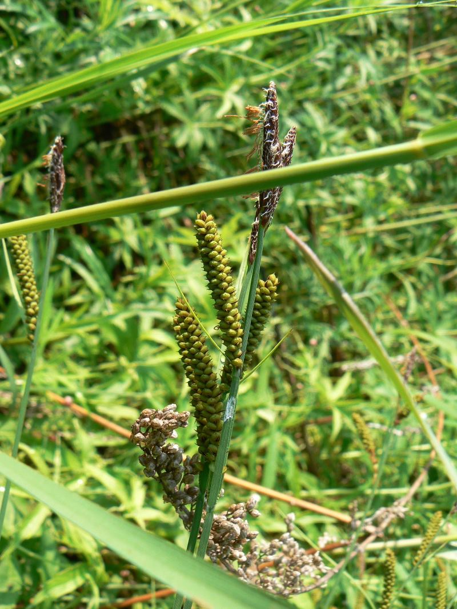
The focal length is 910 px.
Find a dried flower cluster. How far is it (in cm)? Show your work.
Position in the image: (229, 524)
Endpoints: (134, 424), (300, 592)
Size in pixels = sqrt((300 - 134)^2 + (592 - 424)^2) = 236 px
True size ≈ 5.0 cm
Distance = focal length * true size / size in pixels = 910 * 5.0 / 236 = 19.3 cm
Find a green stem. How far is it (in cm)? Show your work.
Position in the image: (230, 412)
Endpoints: (184, 607), (264, 229)
Size in pixels = sqrt((264 - 184)^2 + (607 - 229)^2) = 386 px
True size ≈ 7.3 cm
Distance = focal length * true size / size in pixels = 910 * 7.3 / 386 = 17.2 cm
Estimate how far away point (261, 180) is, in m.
0.15
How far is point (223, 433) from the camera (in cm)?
17.2
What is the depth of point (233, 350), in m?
0.17
